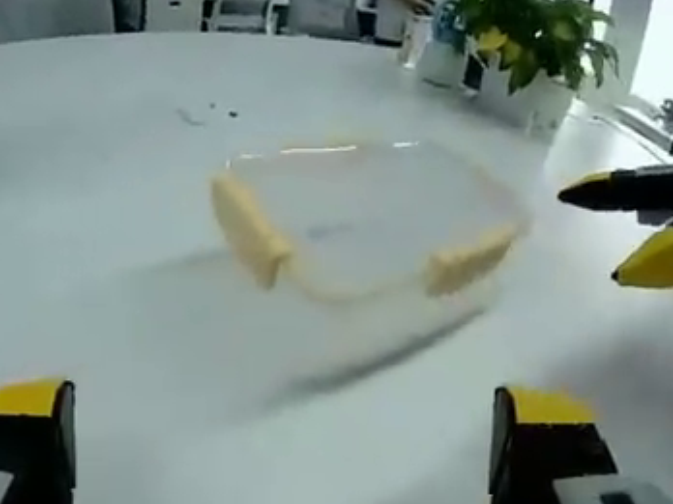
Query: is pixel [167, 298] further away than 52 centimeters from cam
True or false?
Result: False
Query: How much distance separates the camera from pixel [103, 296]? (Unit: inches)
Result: ~7.9 inches
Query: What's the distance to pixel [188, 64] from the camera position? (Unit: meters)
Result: ~0.606 meters
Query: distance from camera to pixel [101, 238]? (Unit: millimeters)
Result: ~237 millimeters
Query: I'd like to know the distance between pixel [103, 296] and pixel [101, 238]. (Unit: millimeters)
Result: ~54 millimeters
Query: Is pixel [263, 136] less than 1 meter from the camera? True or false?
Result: True
